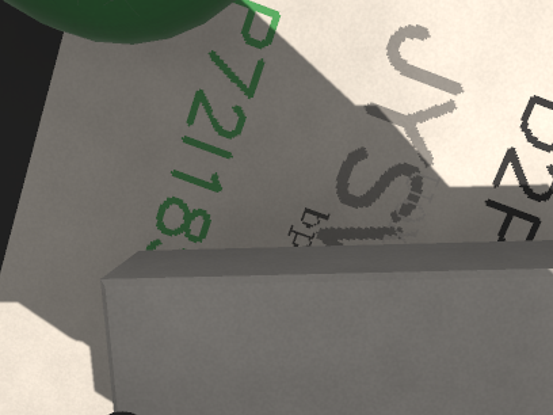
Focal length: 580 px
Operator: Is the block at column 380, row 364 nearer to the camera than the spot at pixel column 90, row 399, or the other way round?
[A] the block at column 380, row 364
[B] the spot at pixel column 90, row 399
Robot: [A]
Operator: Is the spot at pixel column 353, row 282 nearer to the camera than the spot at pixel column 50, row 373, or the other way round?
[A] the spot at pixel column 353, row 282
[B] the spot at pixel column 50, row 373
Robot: [A]
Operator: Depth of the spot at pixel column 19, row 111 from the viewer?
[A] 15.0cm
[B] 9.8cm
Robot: [A]
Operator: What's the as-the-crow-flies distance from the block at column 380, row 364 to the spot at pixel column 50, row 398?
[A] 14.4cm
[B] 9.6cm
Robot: [B]
